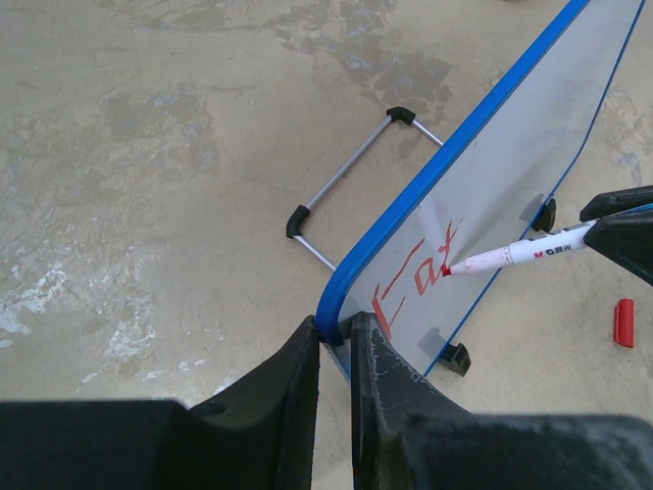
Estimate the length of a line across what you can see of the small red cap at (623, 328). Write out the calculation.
Physical size: about 4.2 cm
Opposite edges: (623, 298), (623, 346)
Apparent size = 346 - 298 = 48 px
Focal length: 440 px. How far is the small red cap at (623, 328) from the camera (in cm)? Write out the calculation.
Depth = focal length * physical size / apparent size = 440 * 4.2 / 48 = 38.5 cm
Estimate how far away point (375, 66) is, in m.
0.389
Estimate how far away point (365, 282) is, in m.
0.132
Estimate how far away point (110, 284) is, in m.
0.291
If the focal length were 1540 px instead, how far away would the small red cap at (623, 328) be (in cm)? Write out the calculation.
Depth = focal length * physical size / apparent size = 1540 * 4.2 / 48 = 134.8 cm
